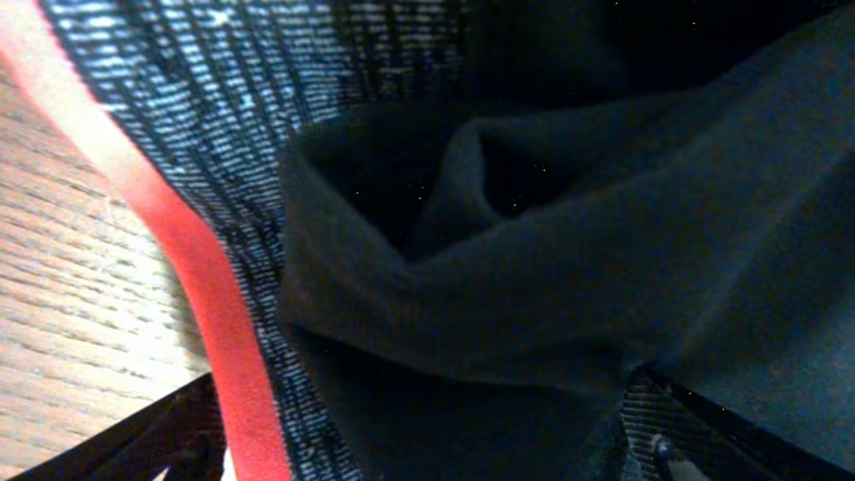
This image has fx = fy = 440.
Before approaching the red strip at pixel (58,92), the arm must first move 5.9 cm to the left and 6.3 cm up.
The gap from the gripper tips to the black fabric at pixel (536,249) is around 4.1 cm.
